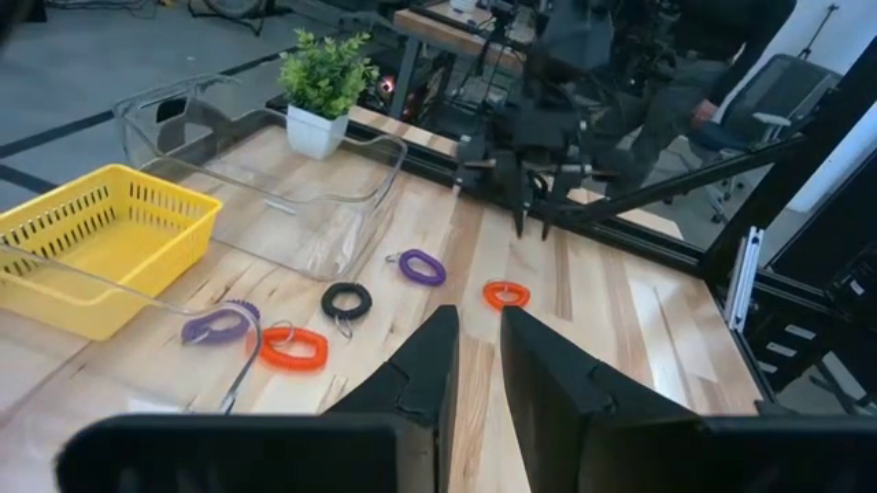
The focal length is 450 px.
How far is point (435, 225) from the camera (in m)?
0.611
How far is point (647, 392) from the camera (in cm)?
6.5
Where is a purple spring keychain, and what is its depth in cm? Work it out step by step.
Position in the image: (413, 254)
Edges: (399, 255), (443, 281)
Size in the image = √((443 - 399)² + (281 - 255)²) = 51 px
Actual size ≈ 5.9 cm
Distance from the camera = focal length · actual size / size in the image = 450 · 5.9 / 51 = 52.1 cm
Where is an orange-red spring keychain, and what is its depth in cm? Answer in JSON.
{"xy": [498, 288], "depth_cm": 53.4}
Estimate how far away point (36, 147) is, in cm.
192.2
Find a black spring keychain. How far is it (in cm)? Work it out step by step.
Position in the image: (343, 288)
Edges: (324, 292), (361, 316)
Size in the image = √((361 - 324)² + (316 - 292)²) = 44 px
Actual size ≈ 4.5 cm
Distance from the camera = focal length · actual size / size in the image = 450 · 4.5 / 44 = 46.0 cm
